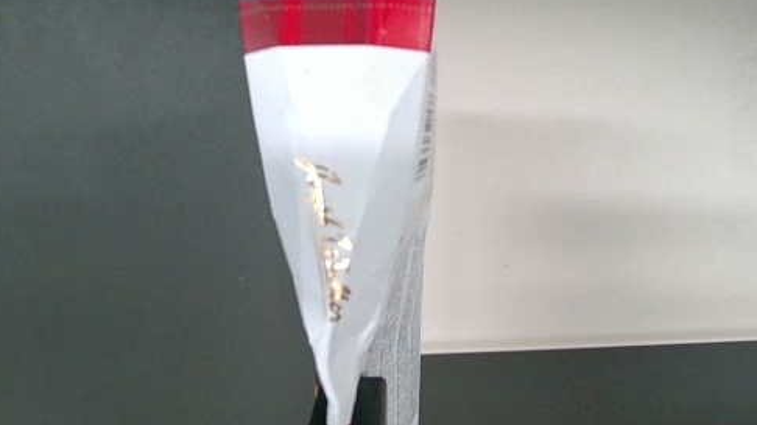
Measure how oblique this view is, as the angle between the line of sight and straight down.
10 deg

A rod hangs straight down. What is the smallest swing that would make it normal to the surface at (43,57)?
0 deg

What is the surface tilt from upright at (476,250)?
89 deg

